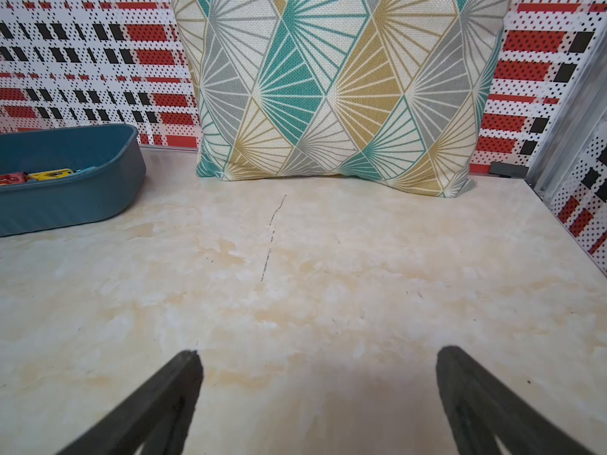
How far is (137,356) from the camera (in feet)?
0.69

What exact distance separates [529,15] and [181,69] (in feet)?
1.73

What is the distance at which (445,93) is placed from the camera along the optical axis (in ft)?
0.87

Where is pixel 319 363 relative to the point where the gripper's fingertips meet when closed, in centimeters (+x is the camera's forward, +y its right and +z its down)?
(10.3, 0.8, 4.9)

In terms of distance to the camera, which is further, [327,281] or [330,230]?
[330,230]

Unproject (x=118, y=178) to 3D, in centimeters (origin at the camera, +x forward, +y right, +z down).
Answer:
(32.9, -23.0, -5.7)

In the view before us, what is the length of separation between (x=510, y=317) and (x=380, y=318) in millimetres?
115

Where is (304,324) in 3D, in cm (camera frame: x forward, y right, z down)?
(22.4, 0.1, 7.9)

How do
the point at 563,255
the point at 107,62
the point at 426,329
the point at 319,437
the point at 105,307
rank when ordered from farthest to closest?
the point at 107,62 > the point at 563,255 > the point at 105,307 > the point at 426,329 > the point at 319,437

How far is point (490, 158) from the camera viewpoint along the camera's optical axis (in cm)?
42.0

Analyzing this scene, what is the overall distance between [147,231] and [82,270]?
0.07 m

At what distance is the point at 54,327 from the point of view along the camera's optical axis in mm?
234

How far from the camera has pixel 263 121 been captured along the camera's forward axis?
11.84 inches

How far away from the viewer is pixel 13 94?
1.755ft

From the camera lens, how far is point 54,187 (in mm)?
293

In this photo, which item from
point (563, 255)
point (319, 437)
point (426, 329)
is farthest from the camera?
point (563, 255)

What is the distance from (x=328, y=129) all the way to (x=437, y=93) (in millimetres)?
119

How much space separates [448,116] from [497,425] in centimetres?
29.4

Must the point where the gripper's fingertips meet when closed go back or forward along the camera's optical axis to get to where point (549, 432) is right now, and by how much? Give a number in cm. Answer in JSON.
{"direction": "back", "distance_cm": 3.9}

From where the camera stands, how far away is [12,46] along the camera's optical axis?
478 mm

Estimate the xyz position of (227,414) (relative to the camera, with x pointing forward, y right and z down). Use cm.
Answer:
(17.7, -5.2, 11.9)

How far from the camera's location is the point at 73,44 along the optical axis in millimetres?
459

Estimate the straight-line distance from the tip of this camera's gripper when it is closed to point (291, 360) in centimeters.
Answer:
11.7

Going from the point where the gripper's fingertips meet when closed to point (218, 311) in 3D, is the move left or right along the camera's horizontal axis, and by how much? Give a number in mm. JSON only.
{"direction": "left", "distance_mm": 82}

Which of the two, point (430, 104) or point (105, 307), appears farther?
point (430, 104)

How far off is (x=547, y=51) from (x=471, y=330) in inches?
15.01

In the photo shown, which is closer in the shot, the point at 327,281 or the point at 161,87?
the point at 327,281
